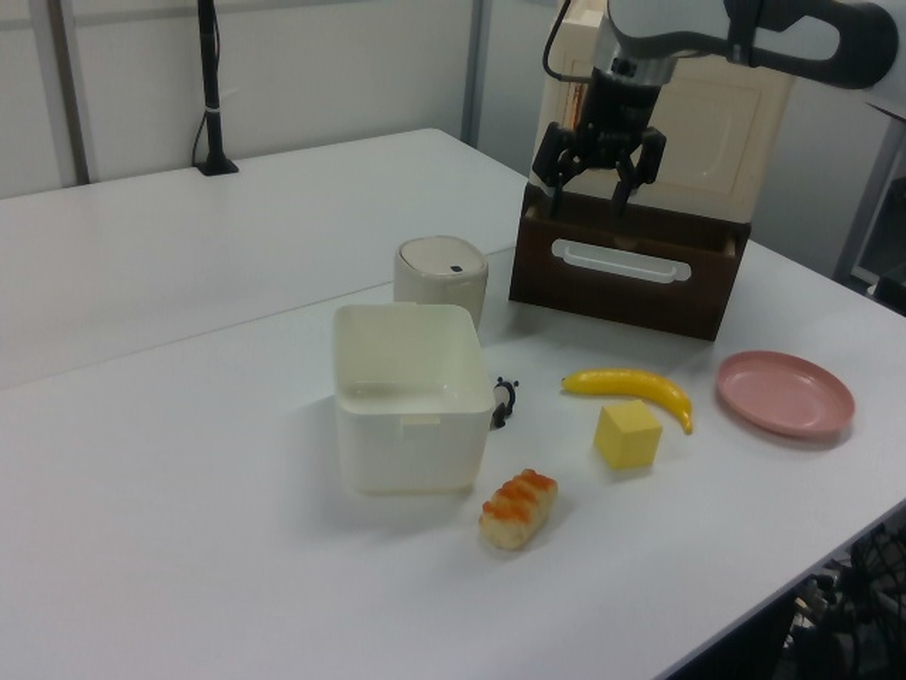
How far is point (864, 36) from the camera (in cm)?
61.5
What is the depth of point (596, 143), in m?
0.940
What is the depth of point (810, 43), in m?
0.639
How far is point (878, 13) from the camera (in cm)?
61.2
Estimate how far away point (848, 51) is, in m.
0.623
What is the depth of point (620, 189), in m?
1.009
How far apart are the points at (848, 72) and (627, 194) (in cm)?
38.2
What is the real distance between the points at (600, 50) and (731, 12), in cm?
22.0
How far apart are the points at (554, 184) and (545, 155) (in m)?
0.038
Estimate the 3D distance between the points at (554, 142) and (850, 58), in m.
0.350
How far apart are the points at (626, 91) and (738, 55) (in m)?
0.214
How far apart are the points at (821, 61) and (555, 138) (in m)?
0.327
